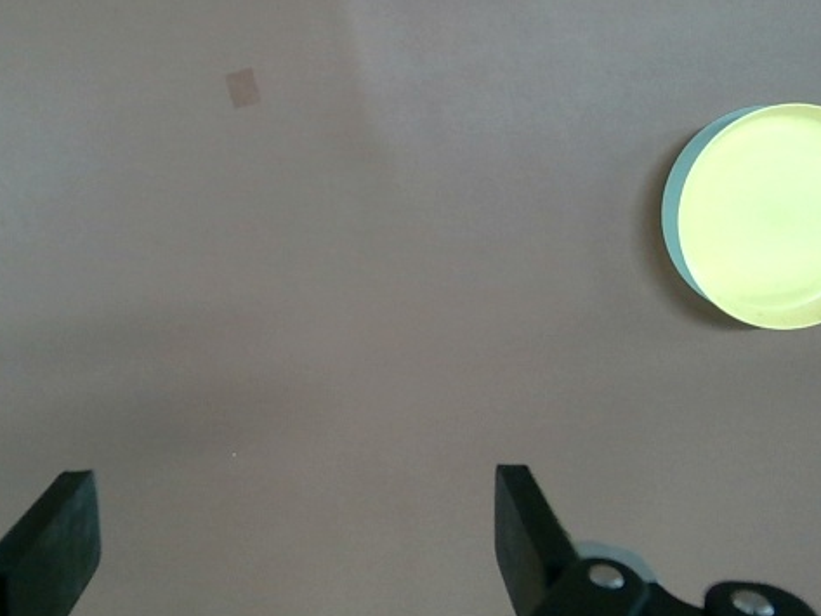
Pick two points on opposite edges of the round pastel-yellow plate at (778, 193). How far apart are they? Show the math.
True size ≈ 18.8 cm
Edges: (777, 106), (777, 328)
Apparent size = 328 − 106 = 222 px
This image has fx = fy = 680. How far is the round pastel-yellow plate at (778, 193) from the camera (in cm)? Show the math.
Depth = focal length × true size / apparent size = 680 × 18.8 / 222 = 57.6 cm
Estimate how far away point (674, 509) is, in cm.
59.6
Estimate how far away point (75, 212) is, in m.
0.57
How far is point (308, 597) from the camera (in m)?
0.60
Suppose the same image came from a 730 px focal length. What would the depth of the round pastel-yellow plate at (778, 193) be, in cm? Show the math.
Depth = focal length × true size / apparent size = 730 × 18.8 / 222 = 61.8 cm
